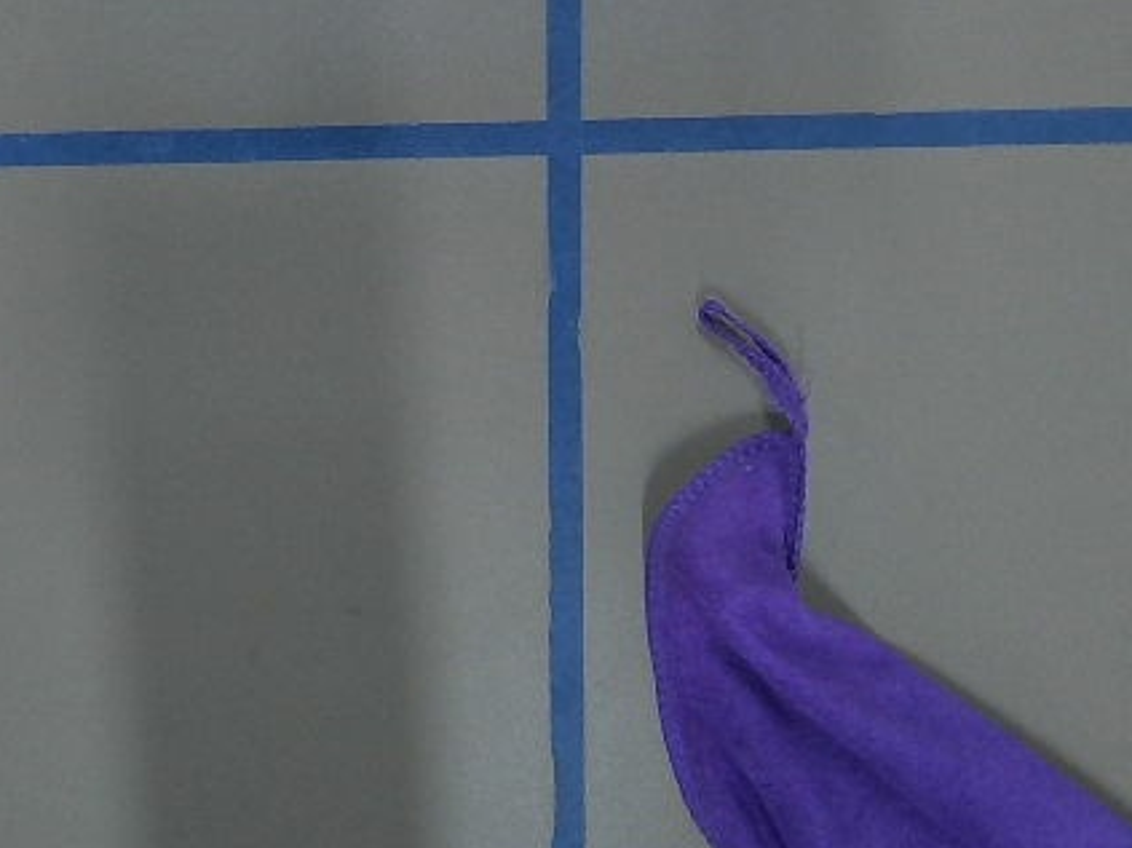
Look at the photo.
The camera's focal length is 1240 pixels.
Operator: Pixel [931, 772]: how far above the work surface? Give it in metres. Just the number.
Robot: 0.018
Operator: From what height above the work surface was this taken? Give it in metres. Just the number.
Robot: 0.360
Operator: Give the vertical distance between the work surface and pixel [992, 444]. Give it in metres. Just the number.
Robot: 0.000
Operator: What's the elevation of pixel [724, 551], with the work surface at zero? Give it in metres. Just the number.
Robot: 0.016
